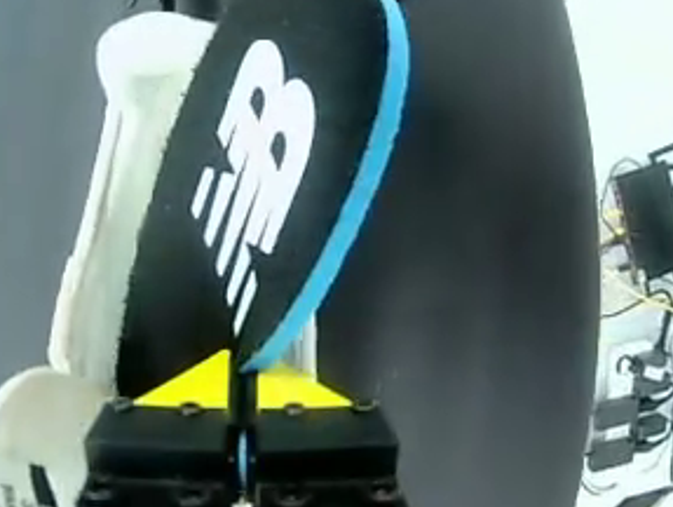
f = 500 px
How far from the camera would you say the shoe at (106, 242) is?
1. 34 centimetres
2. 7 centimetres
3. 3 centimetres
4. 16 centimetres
4

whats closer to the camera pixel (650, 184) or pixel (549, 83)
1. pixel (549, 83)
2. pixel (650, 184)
1

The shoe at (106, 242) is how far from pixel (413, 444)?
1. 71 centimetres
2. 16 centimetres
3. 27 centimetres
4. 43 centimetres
2

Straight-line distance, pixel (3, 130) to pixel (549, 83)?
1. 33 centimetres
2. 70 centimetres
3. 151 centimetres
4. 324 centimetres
1

